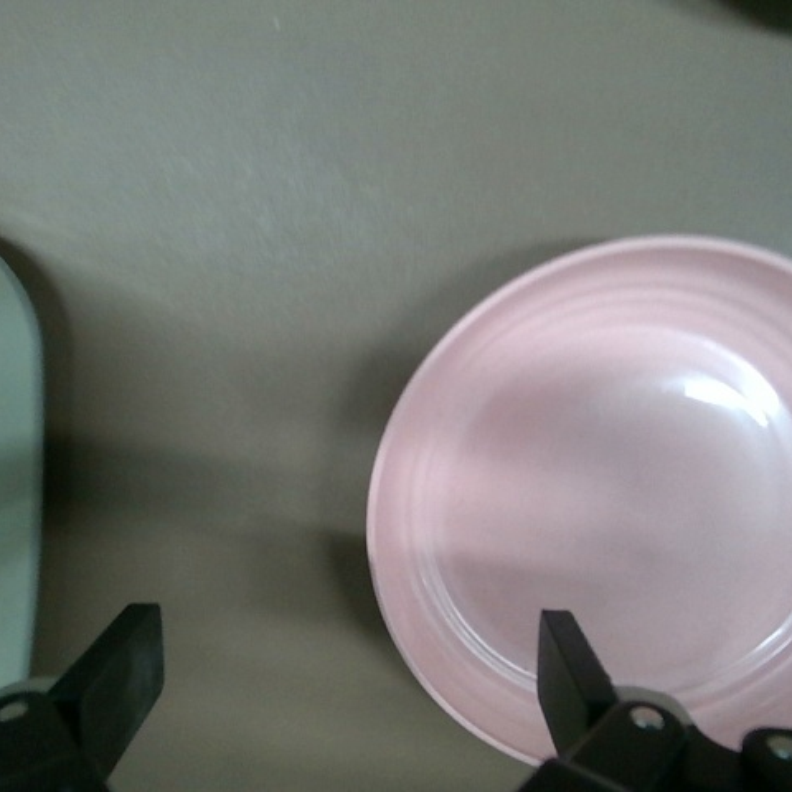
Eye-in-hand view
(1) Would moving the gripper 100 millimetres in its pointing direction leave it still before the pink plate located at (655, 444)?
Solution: no
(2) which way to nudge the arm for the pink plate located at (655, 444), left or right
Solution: Pretty sure it's right.
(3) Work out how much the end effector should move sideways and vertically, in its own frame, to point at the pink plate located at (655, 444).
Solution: It's 109 millimetres to the right and 40 millimetres up in the gripper's frame.
